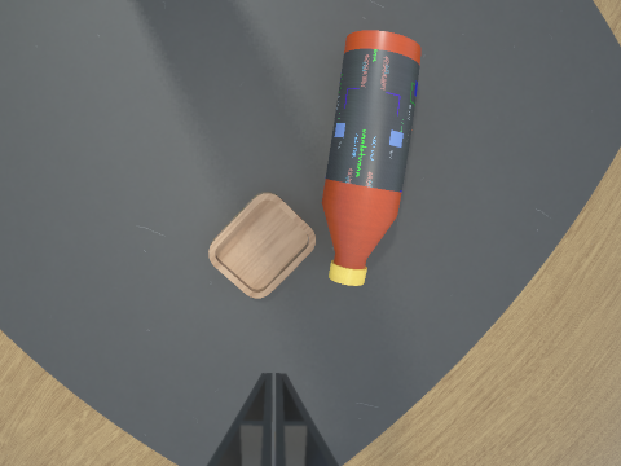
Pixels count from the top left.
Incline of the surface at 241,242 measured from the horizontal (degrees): 0°
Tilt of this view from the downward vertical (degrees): 15°
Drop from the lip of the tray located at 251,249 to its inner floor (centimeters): 0.8cm
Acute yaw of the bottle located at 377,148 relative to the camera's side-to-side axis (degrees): 81°
